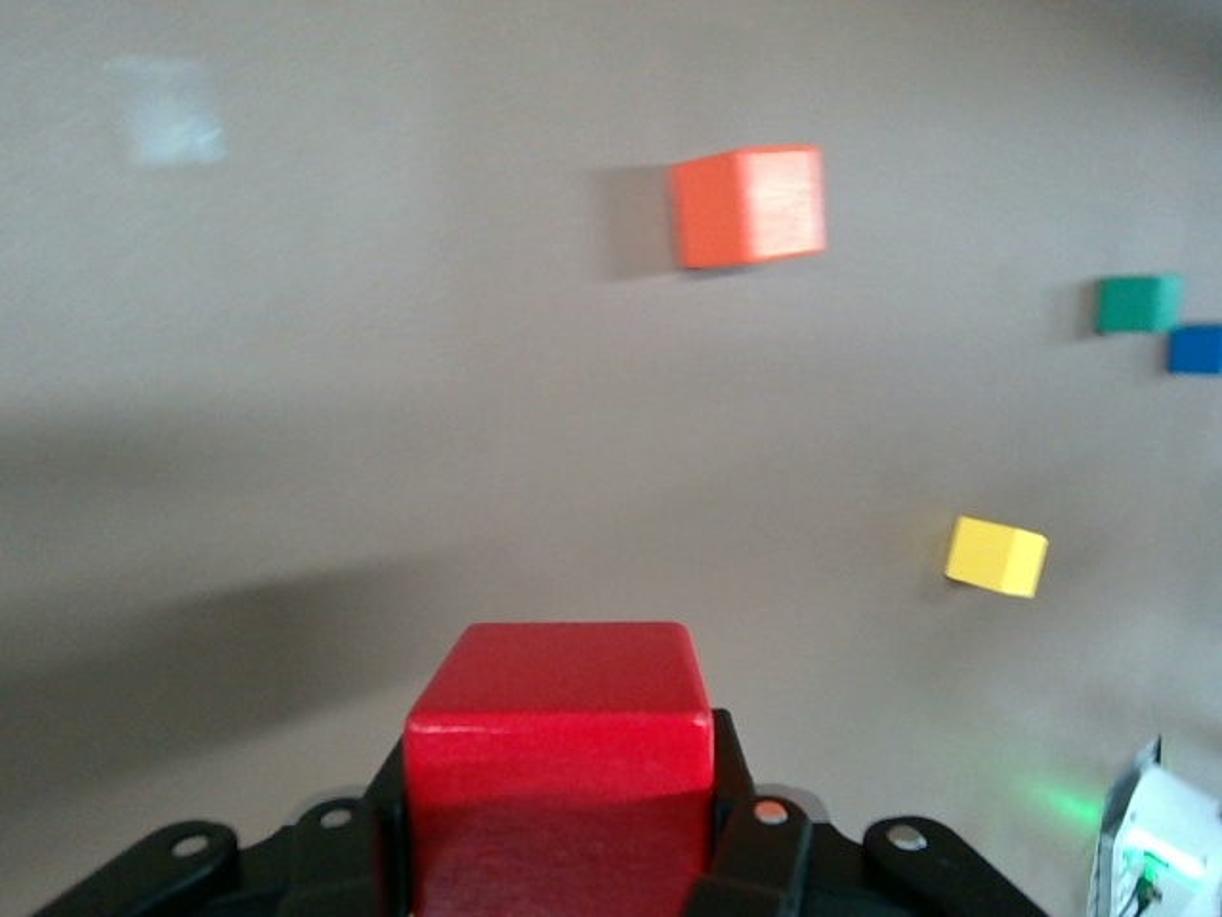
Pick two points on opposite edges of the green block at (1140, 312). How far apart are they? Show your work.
True span ~ 4.7 cm
Edge pixels: (1140, 278), (1141, 332)
Span in the image = sqrt((1141 - 1140)**2 + (332 - 278)**2) = 54 px
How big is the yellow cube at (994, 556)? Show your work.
True span ~ 6.7 cm
Edge pixels: (952, 546), (1041, 568)
Span in the image = sqrt((1041 - 952)**2 + (568 - 546)**2) = 92 px
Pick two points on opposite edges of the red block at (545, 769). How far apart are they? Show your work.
True span ~ 4.8 cm
Edge pixels: (407, 769), (711, 769)
Span in the image = 711 - 407 = 304 px
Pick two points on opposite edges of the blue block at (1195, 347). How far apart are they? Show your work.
True span ~ 5.1 cm
Edge pixels: (1195, 325), (1195, 373)
Span in the image = 373 - 325 = 48 px
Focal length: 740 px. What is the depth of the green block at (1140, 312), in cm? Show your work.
Depth = focal length * true span / span in the image = 740 * 4.7 / 54 = 64.4 cm
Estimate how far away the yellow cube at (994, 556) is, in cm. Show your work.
Depth = focal length * true span / span in the image = 740 * 6.7 / 92 = 53.9 cm
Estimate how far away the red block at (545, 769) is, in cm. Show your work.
Depth = focal length * true span / span in the image = 740 * 4.8 / 304 = 11.7 cm
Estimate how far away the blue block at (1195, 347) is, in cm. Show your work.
Depth = focal length * true span / span in the image = 740 * 5.1 / 48 = 78.6 cm
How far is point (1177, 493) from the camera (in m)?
0.895
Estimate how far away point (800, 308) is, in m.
0.428
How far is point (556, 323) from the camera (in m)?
0.332
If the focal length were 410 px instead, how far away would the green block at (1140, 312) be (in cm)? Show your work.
Depth = focal length * true span / span in the image = 410 * 4.7 / 54 = 35.7 cm
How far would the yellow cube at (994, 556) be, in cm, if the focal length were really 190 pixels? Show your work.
Depth = focal length * true span / span in the image = 190 * 6.7 / 92 = 13.8 cm
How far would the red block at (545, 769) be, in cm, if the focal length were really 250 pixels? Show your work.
Depth = focal length * true span / span in the image = 250 * 4.8 / 304 = 3.9 cm
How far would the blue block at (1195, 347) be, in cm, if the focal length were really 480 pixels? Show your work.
Depth = focal length * true span / span in the image = 480 * 5.1 / 48 = 51.0 cm
